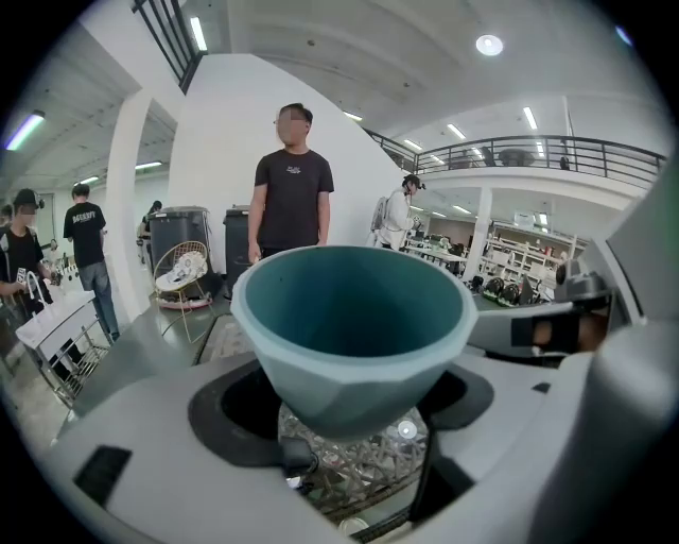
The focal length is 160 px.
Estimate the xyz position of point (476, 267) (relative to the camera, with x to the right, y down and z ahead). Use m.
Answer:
(3.299, -0.101, 3.239)

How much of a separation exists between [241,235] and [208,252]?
566mm

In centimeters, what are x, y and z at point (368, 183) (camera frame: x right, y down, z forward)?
(45.9, -150.0, 251.0)

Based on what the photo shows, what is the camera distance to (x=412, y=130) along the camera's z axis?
442.1cm

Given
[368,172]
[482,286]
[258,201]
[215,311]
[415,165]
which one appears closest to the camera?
[258,201]

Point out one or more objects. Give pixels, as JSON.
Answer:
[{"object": "teal cup", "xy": [350, 324]}]

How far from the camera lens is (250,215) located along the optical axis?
863 millimetres

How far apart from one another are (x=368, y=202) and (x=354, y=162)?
709 millimetres

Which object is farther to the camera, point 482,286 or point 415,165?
point 415,165

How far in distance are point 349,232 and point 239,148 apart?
2.04 meters

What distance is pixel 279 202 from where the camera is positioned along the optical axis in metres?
0.88

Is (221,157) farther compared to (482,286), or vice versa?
(482,286)

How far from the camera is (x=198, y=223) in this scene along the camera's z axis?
1277mm

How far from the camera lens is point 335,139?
203.9 centimetres

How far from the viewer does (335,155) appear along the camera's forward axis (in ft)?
6.98

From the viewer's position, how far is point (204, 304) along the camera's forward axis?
4.394 feet

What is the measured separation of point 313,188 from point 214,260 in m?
1.66

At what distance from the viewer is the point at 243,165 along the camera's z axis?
65.04 inches
